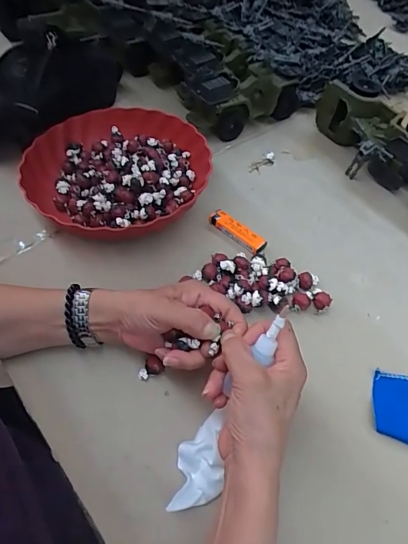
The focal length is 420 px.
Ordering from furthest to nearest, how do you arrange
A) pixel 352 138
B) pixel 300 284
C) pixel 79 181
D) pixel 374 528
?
pixel 352 138, pixel 79 181, pixel 300 284, pixel 374 528

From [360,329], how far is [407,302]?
75mm

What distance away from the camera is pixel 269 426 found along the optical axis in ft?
1.019

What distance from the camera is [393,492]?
1.235 feet

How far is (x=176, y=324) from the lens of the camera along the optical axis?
1.204ft

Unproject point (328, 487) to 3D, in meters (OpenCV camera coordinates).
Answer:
(0.111, 0.191, 0.371)

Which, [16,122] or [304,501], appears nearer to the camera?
[304,501]

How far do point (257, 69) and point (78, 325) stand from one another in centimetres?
48.1

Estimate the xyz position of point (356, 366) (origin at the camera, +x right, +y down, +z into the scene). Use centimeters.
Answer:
(15.9, 9.9, 43.6)

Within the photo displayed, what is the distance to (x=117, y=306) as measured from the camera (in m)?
0.402

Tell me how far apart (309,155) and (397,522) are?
482mm

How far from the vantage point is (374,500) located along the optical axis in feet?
1.216

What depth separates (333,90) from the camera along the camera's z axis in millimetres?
625

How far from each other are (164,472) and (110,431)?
0.066 m

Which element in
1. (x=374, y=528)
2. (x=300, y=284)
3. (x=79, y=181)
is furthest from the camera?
(x=79, y=181)

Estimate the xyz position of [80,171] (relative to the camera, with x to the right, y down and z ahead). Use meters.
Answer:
(-0.169, -0.137, 0.571)

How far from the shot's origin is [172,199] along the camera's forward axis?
1.761 feet

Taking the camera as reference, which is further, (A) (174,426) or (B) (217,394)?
(A) (174,426)

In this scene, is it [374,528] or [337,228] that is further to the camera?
[337,228]

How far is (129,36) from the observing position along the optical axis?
0.707 meters

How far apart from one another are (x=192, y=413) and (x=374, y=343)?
0.215m

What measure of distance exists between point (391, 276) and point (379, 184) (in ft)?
0.521

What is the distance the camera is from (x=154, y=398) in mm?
422
